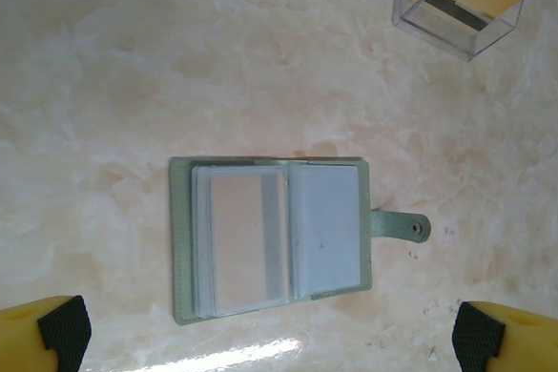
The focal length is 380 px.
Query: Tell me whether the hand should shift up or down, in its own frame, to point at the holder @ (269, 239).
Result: down
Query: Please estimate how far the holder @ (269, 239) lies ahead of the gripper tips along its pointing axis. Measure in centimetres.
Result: 14.6 centimeters
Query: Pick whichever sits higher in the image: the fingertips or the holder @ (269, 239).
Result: the holder @ (269, 239)
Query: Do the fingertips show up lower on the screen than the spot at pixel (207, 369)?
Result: no
